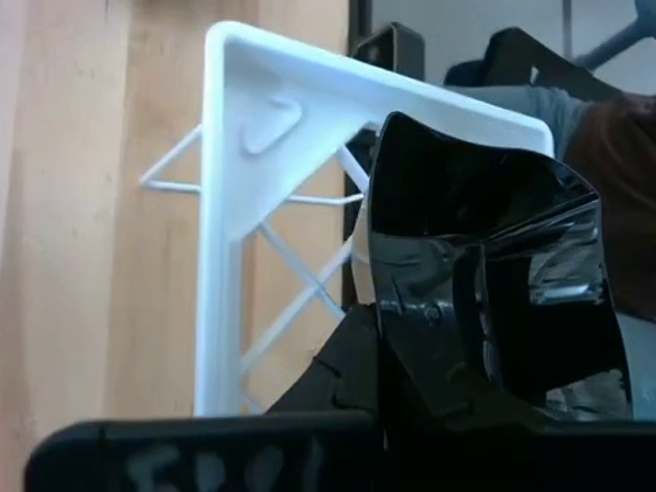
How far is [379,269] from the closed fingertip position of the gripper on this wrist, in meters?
0.02

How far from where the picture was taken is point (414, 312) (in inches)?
4.54

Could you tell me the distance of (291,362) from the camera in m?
0.28

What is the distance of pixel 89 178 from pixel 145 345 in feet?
0.30

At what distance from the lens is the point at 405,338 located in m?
0.09

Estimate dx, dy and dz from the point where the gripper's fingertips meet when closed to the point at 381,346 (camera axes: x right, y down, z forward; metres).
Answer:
(-0.003, -0.001, -0.024)

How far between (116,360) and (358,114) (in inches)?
7.05

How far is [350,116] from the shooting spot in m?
0.13

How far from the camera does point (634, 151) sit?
0.54 m

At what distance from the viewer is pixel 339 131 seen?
5.23 inches

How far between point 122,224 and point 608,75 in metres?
1.21

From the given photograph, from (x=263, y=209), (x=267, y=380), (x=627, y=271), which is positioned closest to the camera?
(x=263, y=209)

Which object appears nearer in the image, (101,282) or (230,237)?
(230,237)

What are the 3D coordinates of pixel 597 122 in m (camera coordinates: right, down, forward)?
(0.390, -0.179, 0.625)

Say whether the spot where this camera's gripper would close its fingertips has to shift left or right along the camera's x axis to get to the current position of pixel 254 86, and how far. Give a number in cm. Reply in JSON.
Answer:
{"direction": "left", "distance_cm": 3.2}

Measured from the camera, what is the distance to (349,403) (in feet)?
0.20

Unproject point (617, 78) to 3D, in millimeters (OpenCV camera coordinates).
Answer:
(721, -418, 1077)

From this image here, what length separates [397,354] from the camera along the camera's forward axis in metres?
0.08

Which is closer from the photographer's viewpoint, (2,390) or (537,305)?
(537,305)

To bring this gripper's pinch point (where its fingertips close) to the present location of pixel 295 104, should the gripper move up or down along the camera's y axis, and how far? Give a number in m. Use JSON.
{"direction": "up", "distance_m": 0.059}

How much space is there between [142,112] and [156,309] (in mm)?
107

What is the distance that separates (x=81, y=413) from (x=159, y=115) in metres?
0.16

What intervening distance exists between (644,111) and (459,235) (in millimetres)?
580

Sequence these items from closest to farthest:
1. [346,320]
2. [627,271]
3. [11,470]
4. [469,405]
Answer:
[469,405], [346,320], [11,470], [627,271]

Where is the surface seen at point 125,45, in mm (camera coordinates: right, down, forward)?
(-109, -108, 241)

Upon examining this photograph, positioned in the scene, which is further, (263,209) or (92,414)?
(92,414)

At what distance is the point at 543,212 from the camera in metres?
0.13
